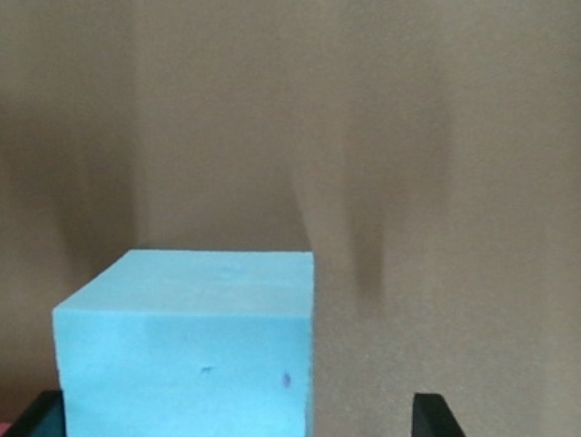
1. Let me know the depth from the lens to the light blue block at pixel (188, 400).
The distance from the camera to the light blue block at pixel (188, 400) is 0.132 meters.
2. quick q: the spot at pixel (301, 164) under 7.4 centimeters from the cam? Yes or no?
no
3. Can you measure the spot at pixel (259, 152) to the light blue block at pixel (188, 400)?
The segment joining the spot at pixel (259, 152) and the light blue block at pixel (188, 400) has a length of 0.079 meters.
